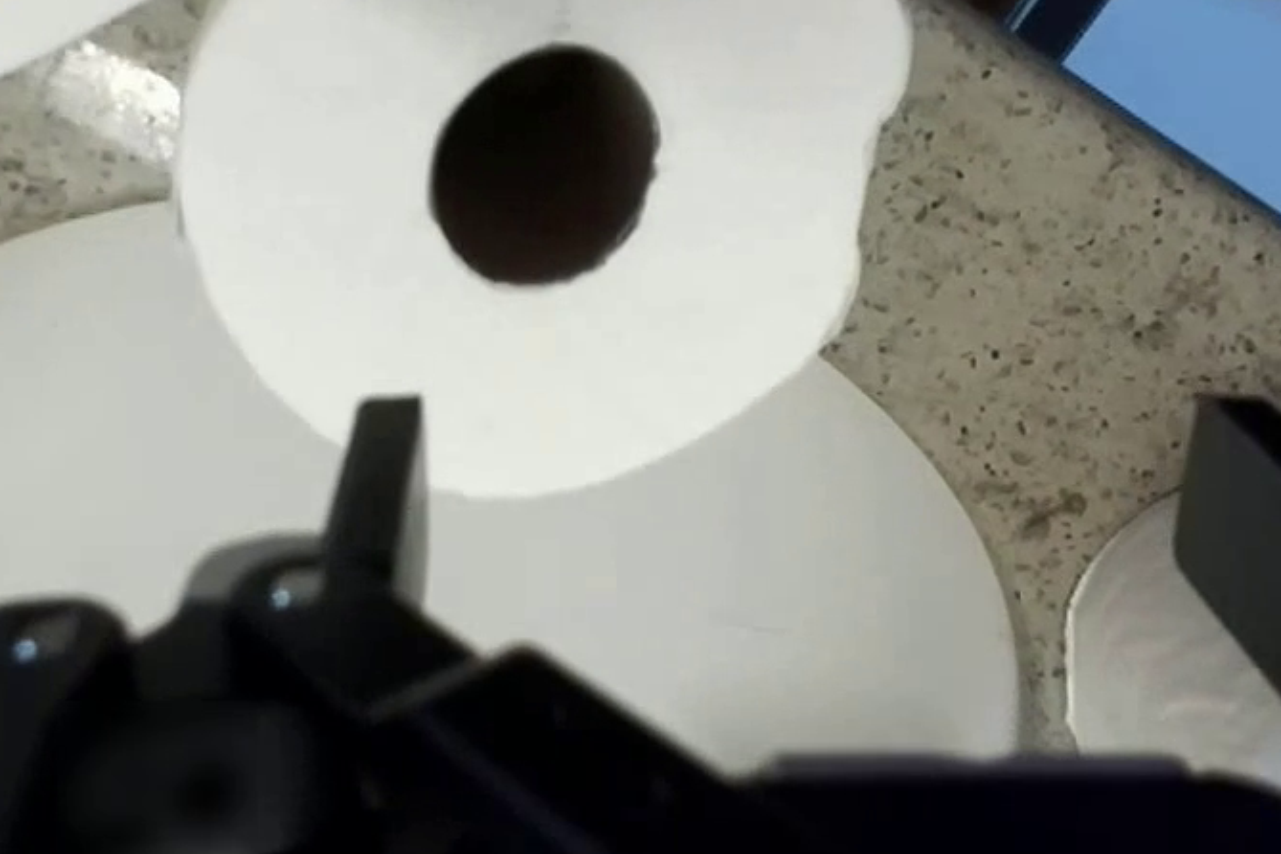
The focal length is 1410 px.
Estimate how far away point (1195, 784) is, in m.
0.095
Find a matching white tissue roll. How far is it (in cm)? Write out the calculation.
Location: (563, 0)
Endpoints: (208, 25), (864, 187)
Size in the image = √((864 − 208)² + (187 − 25)²) = 676 px
Actual size ≈ 11.8 cm
Distance from the camera = focal length × actual size / size in the image = 1410 × 11.8 / 676 = 24.6 cm
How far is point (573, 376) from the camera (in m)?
0.264
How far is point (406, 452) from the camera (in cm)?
14.1
